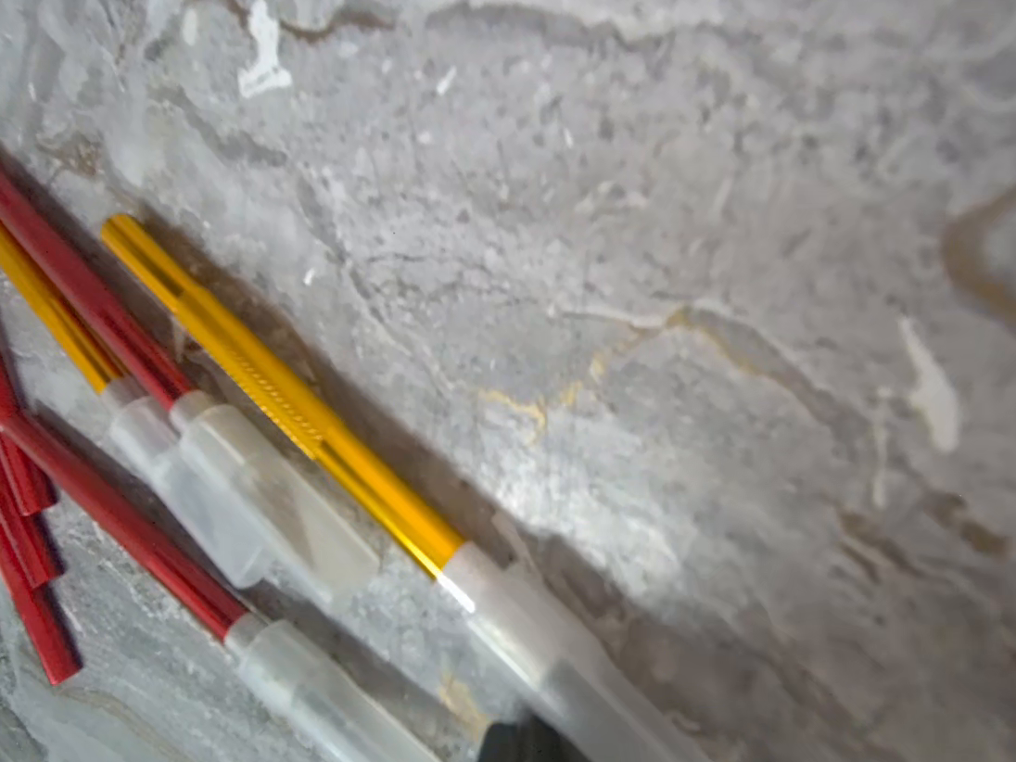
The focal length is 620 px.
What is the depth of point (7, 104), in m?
0.144
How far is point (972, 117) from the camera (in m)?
0.058
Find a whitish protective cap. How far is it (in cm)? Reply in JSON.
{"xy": [581, 693], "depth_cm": 8.4}
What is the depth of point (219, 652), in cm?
14.3
